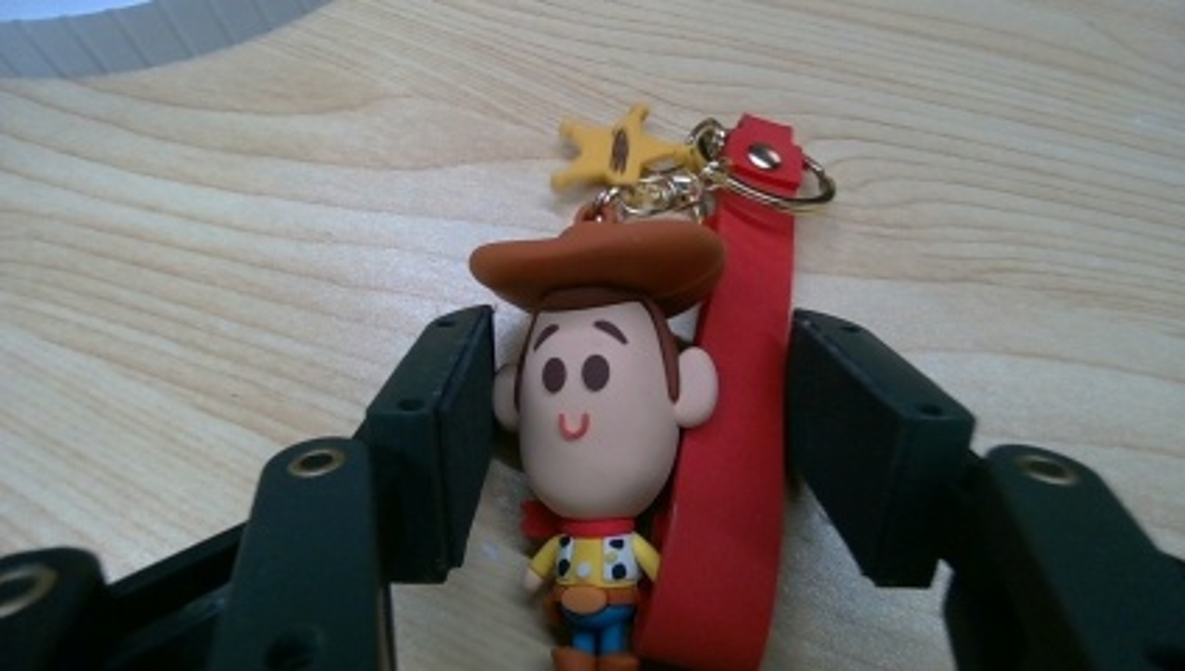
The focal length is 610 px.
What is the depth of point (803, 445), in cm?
8.7
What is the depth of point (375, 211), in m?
0.131
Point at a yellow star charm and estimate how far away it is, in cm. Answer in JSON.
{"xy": [619, 149], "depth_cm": 13.2}
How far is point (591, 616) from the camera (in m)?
0.076
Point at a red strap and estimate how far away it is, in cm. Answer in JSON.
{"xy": [705, 613], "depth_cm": 7.6}
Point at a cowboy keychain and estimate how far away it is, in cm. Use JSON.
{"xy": [602, 392], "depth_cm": 7.9}
